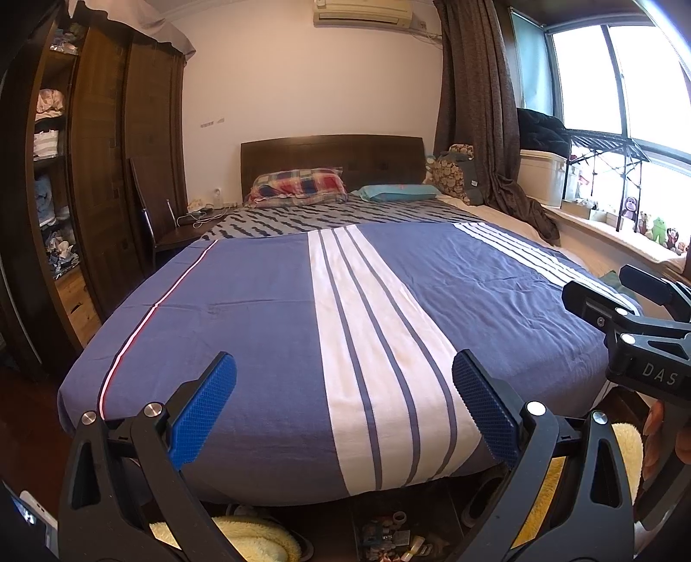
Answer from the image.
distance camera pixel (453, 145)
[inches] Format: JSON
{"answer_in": 71.8}

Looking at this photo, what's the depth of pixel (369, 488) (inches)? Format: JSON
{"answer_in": 11.9}

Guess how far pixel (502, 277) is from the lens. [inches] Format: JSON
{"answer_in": 24.1}

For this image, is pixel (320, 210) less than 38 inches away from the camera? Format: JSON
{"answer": false}

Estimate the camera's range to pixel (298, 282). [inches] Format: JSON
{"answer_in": 24.5}

